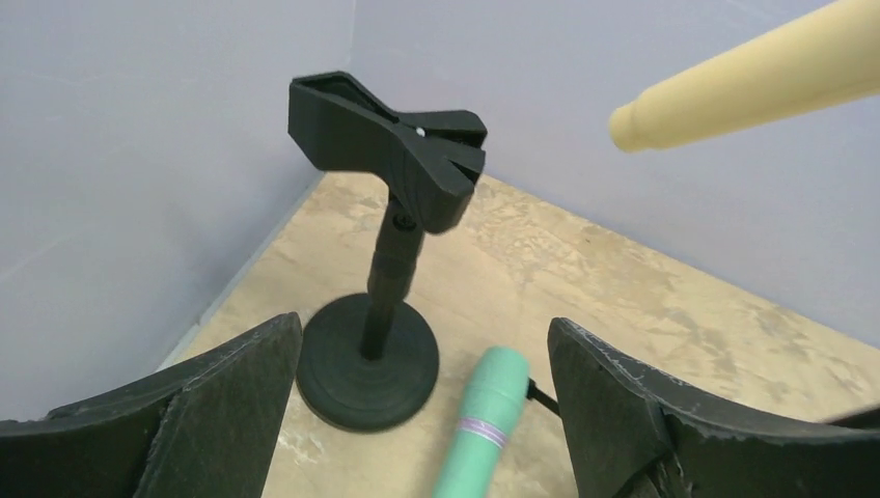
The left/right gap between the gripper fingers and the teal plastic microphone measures 4.1 centimeters right.
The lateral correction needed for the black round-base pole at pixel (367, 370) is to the left.
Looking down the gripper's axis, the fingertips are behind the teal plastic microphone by 5.0 centimeters.
